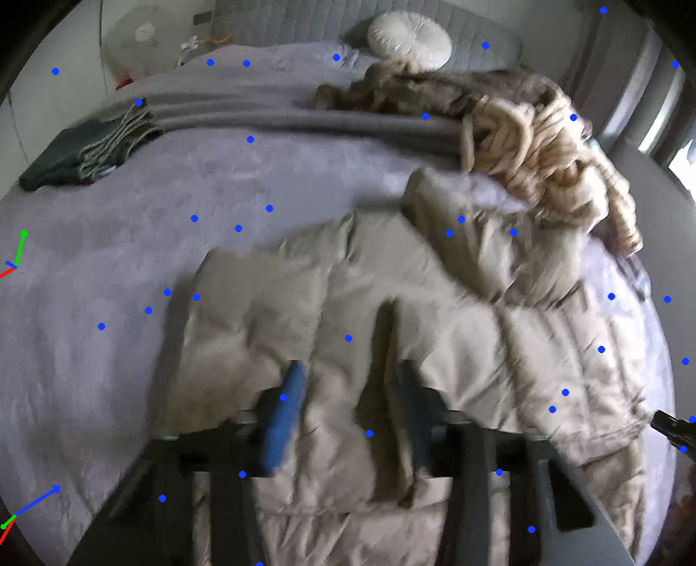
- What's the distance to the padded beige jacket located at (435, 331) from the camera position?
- 18.5 cm.
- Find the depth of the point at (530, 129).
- 28.9 cm.
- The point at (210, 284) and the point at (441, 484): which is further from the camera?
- The point at (210, 284).
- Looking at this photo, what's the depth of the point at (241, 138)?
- 34.7 cm.
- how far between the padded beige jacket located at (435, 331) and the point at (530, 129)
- 37.8 cm.
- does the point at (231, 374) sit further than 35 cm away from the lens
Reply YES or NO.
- NO.
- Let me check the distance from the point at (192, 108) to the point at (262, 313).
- 50.5 cm.
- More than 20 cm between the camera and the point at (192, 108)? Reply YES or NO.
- YES.
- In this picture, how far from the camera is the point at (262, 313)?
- 16.9 cm.
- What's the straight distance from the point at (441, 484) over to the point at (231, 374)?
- 14.2 cm.
